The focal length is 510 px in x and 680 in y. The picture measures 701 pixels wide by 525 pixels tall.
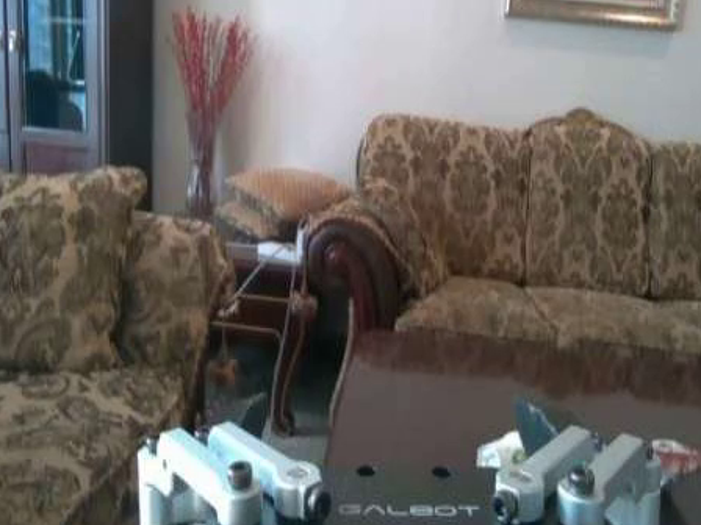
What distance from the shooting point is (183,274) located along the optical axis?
127.6 centimetres

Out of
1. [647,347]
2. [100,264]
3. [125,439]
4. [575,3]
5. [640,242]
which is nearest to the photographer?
[125,439]

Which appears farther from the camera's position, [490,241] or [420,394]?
[490,241]

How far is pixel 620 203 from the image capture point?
7.226 feet

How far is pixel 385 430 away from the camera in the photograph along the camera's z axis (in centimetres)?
86.6

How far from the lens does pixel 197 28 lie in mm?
2438

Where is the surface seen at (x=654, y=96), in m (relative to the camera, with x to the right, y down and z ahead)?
(1.496, -0.615, 2.431)

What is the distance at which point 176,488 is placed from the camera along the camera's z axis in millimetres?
171

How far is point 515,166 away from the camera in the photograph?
226.7cm

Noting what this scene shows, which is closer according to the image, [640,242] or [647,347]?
[647,347]

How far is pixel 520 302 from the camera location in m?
1.882

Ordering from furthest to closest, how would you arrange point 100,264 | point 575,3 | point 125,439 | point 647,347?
point 575,3
point 647,347
point 100,264
point 125,439

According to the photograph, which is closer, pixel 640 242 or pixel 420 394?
pixel 420 394

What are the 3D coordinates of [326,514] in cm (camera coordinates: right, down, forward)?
(-0.6, 5.0, 13.5)

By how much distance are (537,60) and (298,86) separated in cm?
121.2

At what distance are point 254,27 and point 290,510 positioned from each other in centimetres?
269.8

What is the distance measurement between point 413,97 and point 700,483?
6.589 feet

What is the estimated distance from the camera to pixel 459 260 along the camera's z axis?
224.3cm

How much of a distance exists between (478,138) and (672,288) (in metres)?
0.958

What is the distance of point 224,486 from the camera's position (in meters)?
0.141

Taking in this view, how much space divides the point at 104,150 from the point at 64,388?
4.931ft

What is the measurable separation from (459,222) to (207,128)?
4.154ft

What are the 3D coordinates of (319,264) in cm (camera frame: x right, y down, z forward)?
(-10.6, 0.4, 177.6)
